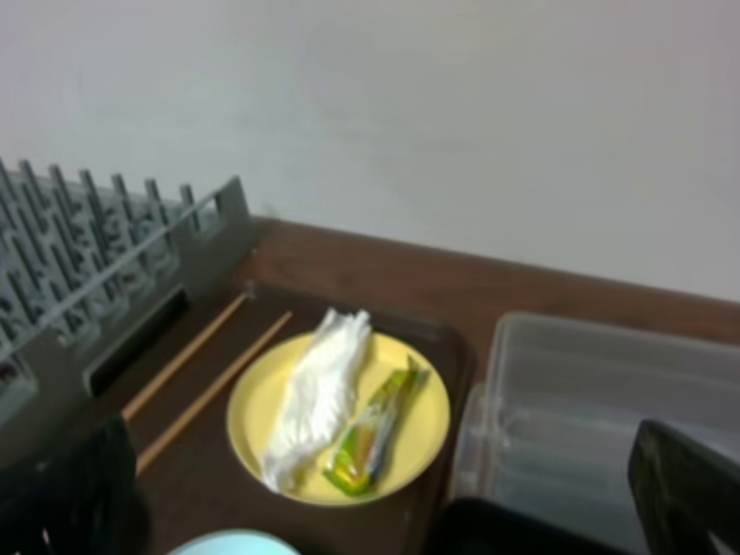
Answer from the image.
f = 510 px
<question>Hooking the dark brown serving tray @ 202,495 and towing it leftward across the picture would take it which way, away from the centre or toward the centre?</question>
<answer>away from the centre</answer>
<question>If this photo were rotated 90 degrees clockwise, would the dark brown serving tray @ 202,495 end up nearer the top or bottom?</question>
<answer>top</answer>
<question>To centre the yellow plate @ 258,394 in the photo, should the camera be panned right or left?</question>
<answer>left</answer>
